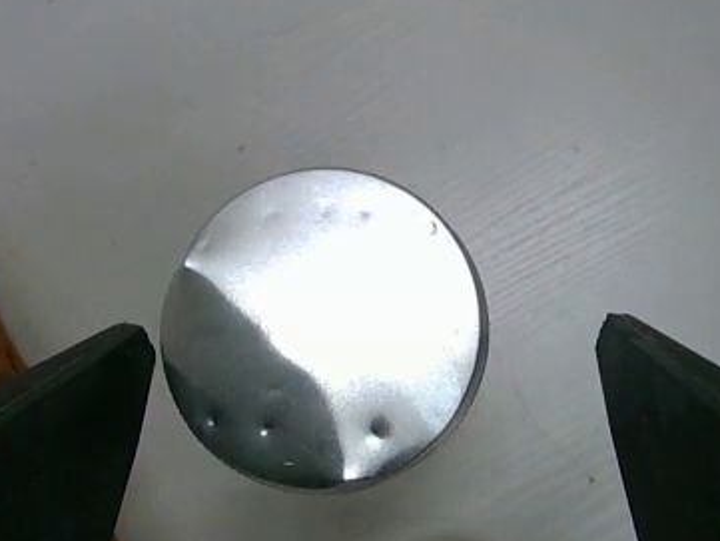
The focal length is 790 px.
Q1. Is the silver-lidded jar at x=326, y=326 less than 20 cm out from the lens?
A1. yep

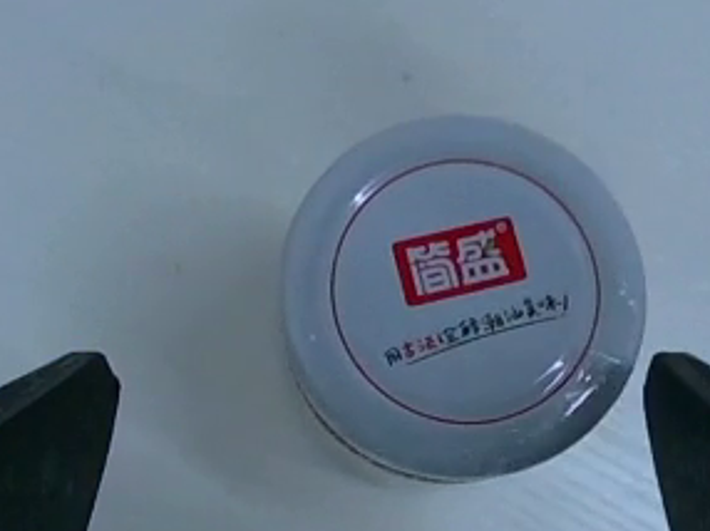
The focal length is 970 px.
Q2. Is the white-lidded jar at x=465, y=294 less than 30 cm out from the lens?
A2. yep

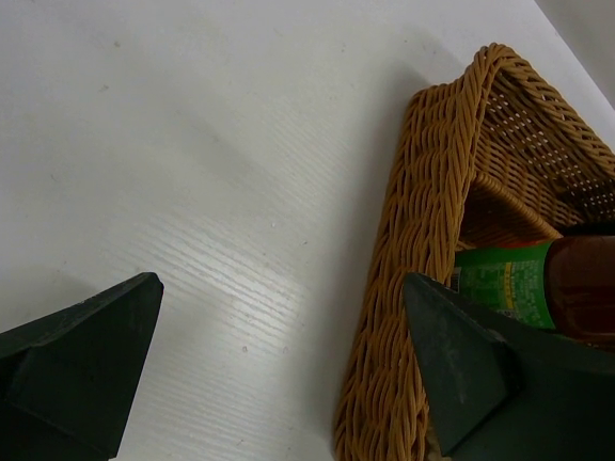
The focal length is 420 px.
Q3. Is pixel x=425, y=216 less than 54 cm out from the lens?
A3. yep

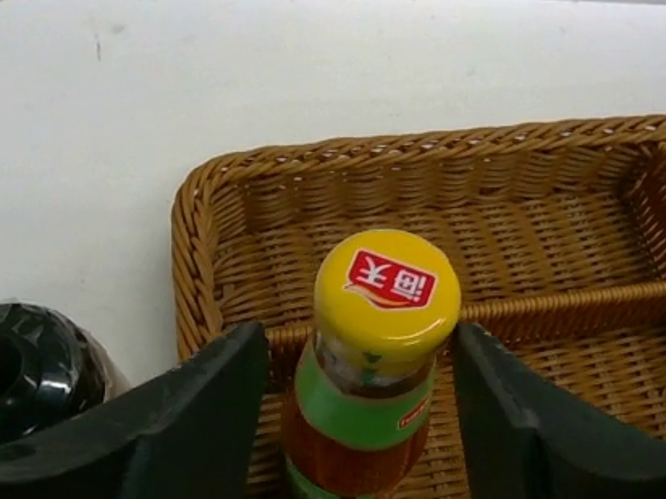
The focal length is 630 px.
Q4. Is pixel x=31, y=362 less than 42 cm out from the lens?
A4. yep

